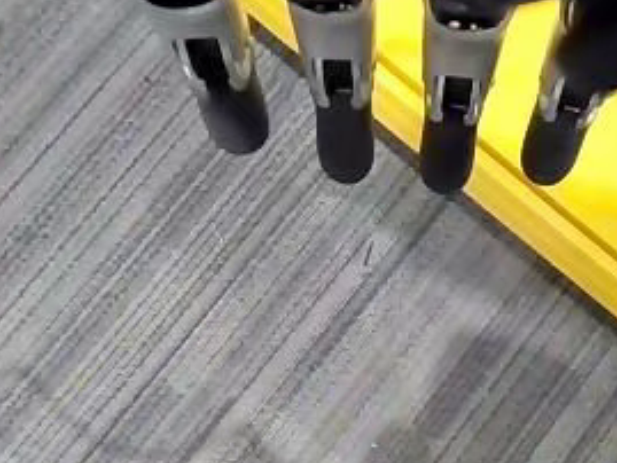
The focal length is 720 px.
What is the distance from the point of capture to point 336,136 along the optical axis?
7.09 inches

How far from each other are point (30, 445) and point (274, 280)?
0.865ft

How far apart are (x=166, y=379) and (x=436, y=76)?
56.4 cm

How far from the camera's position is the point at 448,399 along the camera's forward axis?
63.3 centimetres

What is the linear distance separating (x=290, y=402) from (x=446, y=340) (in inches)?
6.10

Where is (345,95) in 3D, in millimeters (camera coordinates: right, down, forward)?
(9, -30, 169)

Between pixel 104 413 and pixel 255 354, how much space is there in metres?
0.146

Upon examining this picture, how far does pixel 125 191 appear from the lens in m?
0.729

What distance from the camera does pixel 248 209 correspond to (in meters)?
0.707

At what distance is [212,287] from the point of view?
27.22 inches

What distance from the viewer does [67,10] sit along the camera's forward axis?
2.582 ft

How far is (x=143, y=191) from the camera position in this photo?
726 mm

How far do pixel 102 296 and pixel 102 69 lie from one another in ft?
0.724

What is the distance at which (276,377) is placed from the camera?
660 millimetres

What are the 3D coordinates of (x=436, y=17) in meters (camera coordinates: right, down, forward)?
(0.025, -0.041, 0.145)

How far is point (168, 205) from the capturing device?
719 millimetres

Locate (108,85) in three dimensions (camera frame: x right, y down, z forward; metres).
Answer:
(-0.184, -0.133, 0.760)

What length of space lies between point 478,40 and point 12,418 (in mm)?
651
